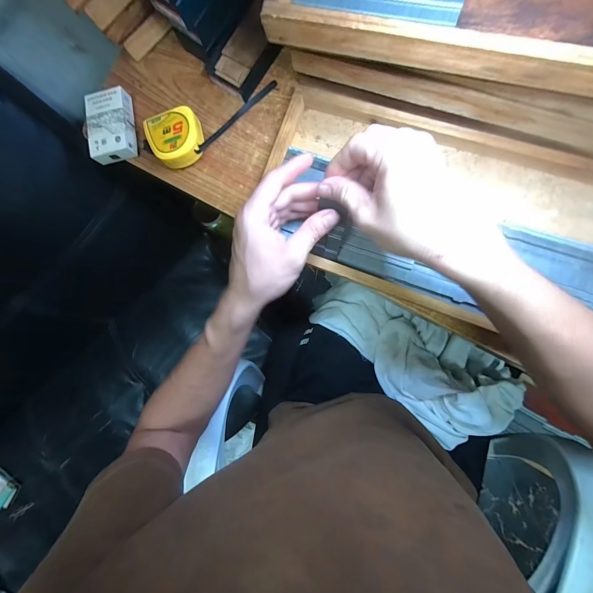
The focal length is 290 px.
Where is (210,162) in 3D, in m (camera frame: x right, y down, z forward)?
(-0.117, -0.182, 0.394)

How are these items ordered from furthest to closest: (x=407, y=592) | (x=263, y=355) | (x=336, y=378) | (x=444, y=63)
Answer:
(x=263, y=355) → (x=336, y=378) → (x=444, y=63) → (x=407, y=592)

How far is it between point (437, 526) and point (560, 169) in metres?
0.372

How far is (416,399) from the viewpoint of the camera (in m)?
0.473

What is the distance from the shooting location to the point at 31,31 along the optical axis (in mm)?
465

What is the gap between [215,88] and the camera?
1.295ft

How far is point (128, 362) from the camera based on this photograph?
31.18 inches

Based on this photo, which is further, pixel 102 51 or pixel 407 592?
pixel 102 51

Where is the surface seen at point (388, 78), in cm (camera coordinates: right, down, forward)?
(9.6, -22.7, 30.3)

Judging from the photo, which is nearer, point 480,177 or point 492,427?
point 480,177

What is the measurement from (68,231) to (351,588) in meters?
0.844

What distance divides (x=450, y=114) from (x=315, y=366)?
433mm

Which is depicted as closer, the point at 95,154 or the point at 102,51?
the point at 95,154

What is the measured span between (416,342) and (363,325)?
92 millimetres

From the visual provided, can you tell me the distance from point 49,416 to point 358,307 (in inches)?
36.27

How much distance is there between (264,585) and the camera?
0.595ft

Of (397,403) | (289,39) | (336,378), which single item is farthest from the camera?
(336,378)

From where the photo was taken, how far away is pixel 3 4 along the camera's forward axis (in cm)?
42.8

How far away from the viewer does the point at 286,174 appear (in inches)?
10.70

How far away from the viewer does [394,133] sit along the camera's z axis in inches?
9.57

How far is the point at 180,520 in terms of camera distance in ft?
0.743

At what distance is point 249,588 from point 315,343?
40.9cm

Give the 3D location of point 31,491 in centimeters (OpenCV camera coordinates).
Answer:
(-79.5, 58.3, 87.1)
